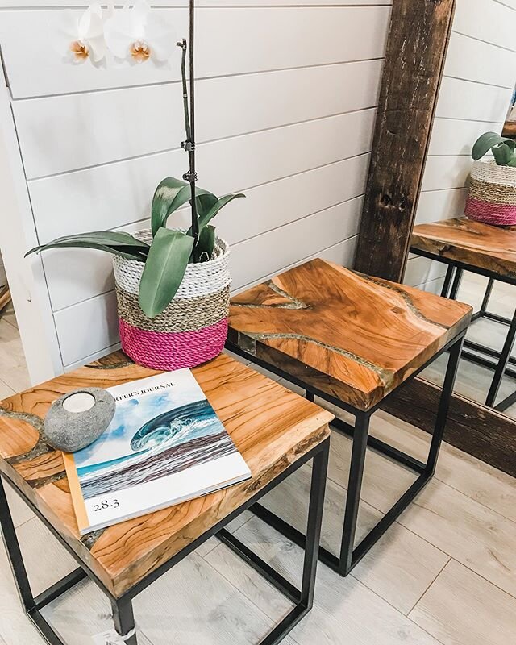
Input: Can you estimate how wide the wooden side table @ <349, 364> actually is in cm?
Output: The width of the wooden side table @ <349, 364> is 37.4 centimetres.
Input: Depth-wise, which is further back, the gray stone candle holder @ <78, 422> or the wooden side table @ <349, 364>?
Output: Seen from the camera, of the gray stone candle holder @ <78, 422> and the wooden side table @ <349, 364> the further one is the wooden side table.
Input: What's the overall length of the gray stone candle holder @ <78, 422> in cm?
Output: The length of the gray stone candle holder @ <78, 422> is about 9.8 centimetres.
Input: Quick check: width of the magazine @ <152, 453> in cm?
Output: The width across the magazine @ <152, 453> works out to 21.0 centimetres.
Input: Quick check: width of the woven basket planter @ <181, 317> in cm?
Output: Edge to edge, the woven basket planter @ <181, 317> spans 18.1 centimetres.
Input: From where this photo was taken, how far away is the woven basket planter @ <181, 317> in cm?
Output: The picture puts the woven basket planter @ <181, 317> at a depth of 122.4 centimetres.
